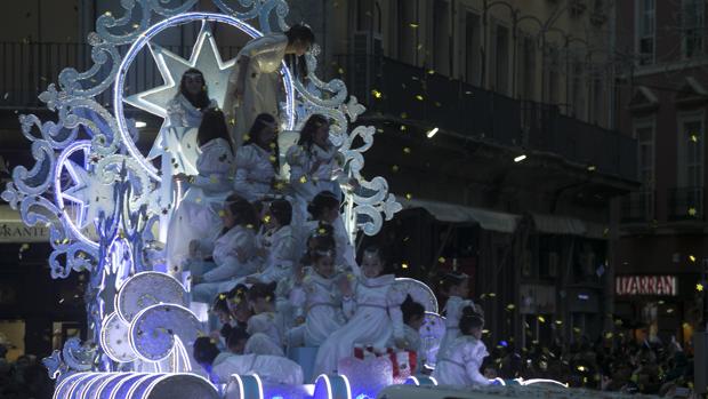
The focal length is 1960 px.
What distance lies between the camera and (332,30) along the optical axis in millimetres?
30891

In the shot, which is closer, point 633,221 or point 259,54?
point 259,54

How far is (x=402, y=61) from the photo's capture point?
33.7 m

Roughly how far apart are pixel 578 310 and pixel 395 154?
11.7 m

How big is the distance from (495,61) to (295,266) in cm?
2178

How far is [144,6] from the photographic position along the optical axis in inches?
799

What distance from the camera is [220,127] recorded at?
1920 cm

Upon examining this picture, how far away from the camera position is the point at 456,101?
1307 inches

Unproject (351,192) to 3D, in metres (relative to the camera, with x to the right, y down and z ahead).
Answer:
(-0.03, -0.07, 20.70)

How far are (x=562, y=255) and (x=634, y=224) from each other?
8.38 m

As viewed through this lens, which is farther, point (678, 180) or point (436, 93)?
point (678, 180)

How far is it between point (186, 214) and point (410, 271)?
44.1 ft

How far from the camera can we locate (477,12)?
37781 millimetres

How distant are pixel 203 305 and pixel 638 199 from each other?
32683mm

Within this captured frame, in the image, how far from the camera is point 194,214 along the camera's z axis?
1891 centimetres

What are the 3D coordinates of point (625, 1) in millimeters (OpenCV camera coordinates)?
(6933, -5050, 50188)

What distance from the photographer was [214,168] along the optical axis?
1905 centimetres

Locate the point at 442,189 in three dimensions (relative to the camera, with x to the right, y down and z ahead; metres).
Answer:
(1.55, -0.18, 34.41)

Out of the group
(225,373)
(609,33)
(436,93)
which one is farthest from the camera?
(609,33)

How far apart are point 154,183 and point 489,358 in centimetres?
419

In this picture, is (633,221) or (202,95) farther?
(633,221)

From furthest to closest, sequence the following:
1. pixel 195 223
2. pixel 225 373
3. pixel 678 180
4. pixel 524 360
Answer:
1. pixel 678 180
2. pixel 524 360
3. pixel 195 223
4. pixel 225 373

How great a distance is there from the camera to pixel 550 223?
37906 millimetres
